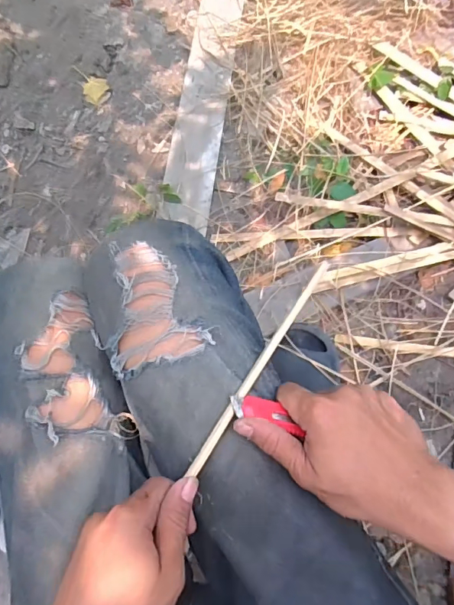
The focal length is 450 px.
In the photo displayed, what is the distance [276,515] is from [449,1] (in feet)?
4.36

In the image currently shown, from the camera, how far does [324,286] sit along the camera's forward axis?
839 millimetres

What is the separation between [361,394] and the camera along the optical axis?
342mm

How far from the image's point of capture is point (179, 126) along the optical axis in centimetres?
99.8

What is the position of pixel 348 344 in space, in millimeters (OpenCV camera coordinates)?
(222, 77, 833)

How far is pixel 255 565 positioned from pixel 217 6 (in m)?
1.20

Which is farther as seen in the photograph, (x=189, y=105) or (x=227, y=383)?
(x=189, y=105)

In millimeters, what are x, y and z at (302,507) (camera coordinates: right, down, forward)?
(58, 159, 352)

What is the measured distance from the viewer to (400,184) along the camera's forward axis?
0.93m

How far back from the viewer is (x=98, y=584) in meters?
0.27

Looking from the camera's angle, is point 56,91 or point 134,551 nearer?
point 134,551

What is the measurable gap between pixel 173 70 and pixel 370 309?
717 mm

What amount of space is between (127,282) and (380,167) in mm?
787

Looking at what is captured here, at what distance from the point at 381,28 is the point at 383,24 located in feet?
0.05

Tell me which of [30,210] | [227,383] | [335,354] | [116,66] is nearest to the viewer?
[227,383]

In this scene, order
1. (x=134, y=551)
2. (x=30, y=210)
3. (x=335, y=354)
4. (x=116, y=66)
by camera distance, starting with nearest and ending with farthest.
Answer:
1. (x=134, y=551)
2. (x=335, y=354)
3. (x=30, y=210)
4. (x=116, y=66)

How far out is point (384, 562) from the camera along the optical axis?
38.1 centimetres

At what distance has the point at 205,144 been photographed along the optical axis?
1013 mm

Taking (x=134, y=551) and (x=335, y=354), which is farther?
(x=335, y=354)

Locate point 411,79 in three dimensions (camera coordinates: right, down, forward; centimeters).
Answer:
(41.7, -50.4, 102.6)

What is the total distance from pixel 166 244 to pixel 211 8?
0.99 meters

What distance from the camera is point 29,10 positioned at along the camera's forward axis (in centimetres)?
103.6

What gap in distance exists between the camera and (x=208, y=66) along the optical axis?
1.07m
